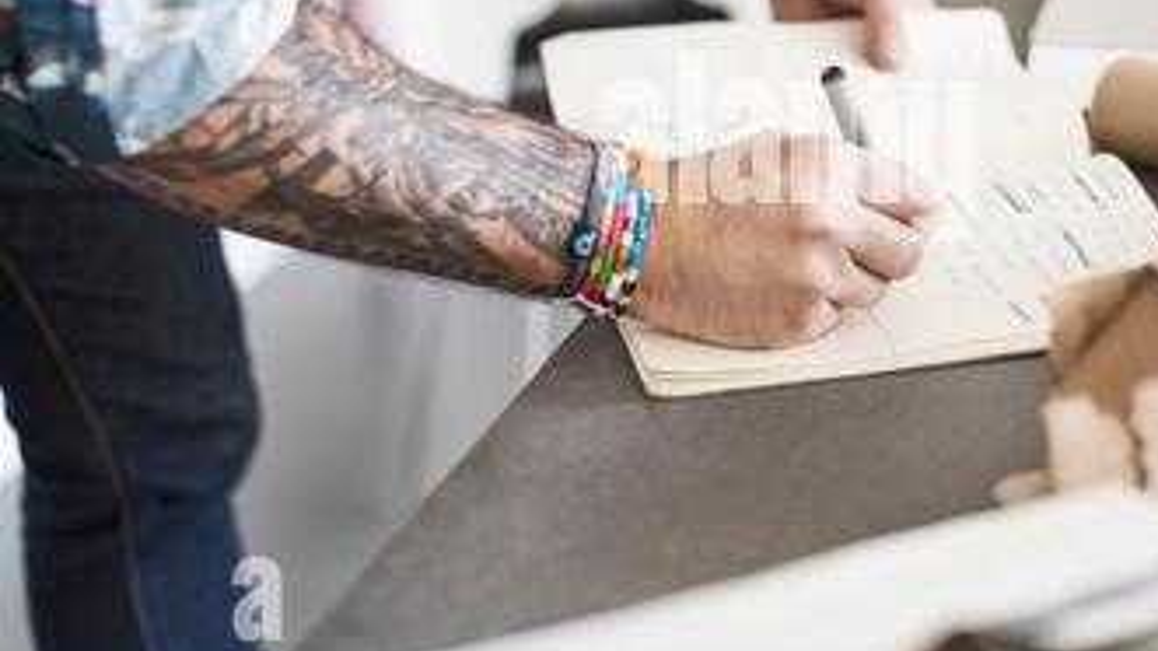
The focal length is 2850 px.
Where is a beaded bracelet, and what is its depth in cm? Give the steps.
Position in the image: (610, 236)
Opposite edges: (599, 313), (624, 148)
Apparent size = √((624 − 599)² + (313 − 148)²) = 167 px
Real size ≈ 7.0 cm
Depth = focal length × real size / apparent size = 2850 × 7.0 / 167 = 119.5 cm
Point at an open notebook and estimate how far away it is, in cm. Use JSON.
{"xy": [907, 117], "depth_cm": 136.2}
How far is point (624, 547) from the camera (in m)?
1.08
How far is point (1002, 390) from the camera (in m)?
1.17
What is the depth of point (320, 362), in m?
2.46
